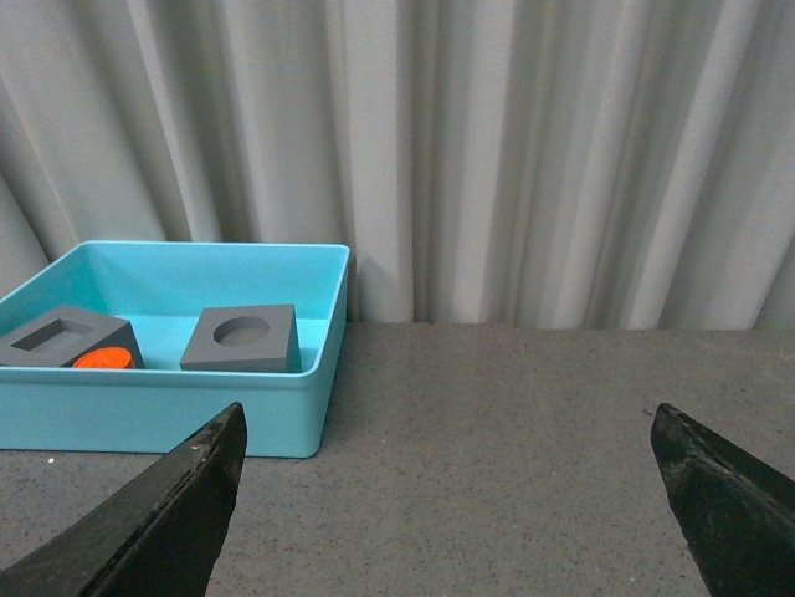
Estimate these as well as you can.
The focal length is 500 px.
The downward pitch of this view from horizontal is 30 degrees.
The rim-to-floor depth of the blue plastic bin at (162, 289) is 98 mm.
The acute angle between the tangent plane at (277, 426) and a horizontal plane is 85 degrees.
